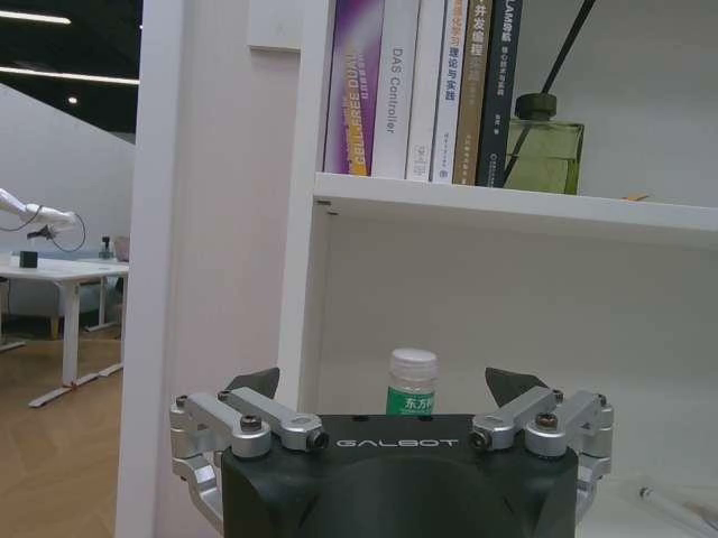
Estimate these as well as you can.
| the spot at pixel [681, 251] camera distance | 581 millimetres |
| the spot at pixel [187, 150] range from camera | 580 millimetres |
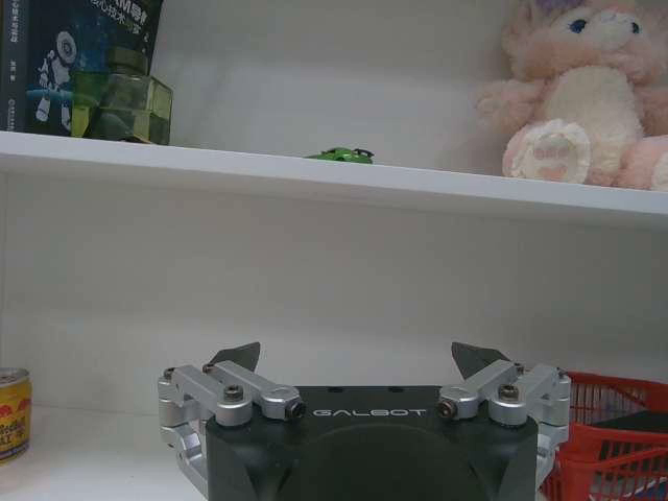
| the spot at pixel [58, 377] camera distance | 586 millimetres |
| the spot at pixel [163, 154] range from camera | 331 millimetres |
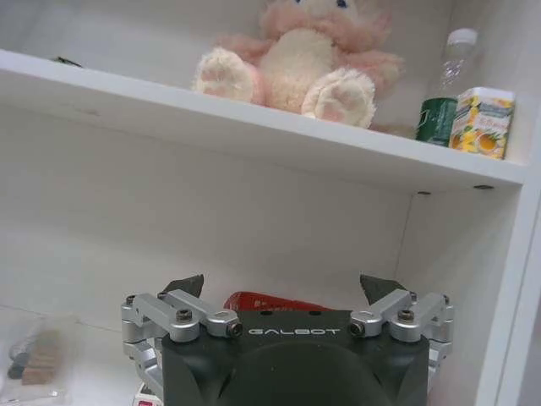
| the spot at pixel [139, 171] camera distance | 544 millimetres |
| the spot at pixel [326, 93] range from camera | 326 millimetres |
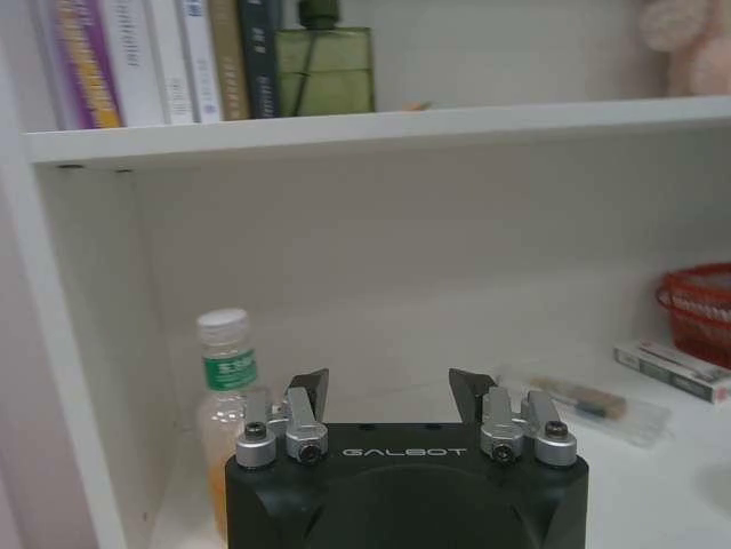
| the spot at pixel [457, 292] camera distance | 631 millimetres |
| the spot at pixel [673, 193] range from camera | 684 millimetres |
